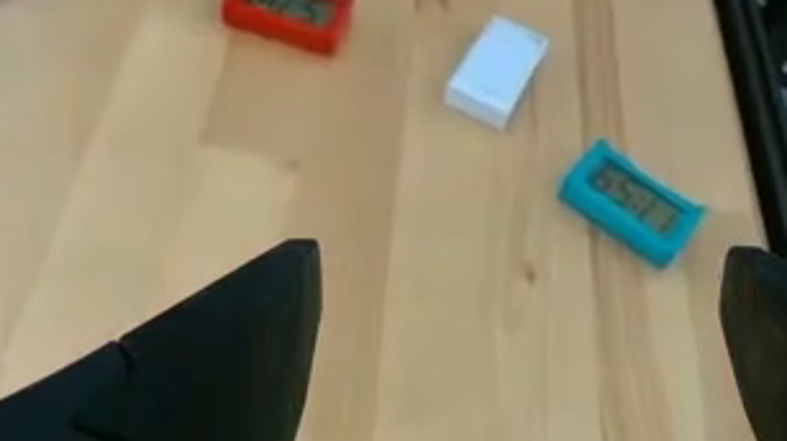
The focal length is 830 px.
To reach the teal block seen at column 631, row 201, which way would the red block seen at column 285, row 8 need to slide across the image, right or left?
Right
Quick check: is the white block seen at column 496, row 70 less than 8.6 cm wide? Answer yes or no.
Yes
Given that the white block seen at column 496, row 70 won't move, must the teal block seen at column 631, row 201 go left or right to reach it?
Left
